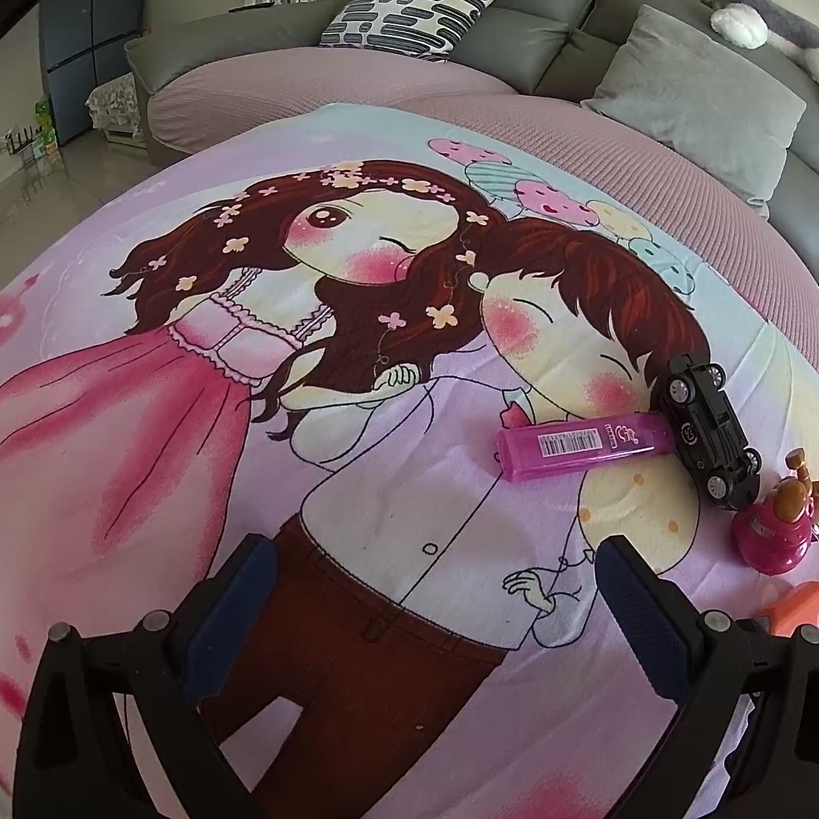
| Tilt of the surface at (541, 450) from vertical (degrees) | 83 |
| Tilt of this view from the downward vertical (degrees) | 31 |
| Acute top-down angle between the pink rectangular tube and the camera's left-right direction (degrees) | 9 |
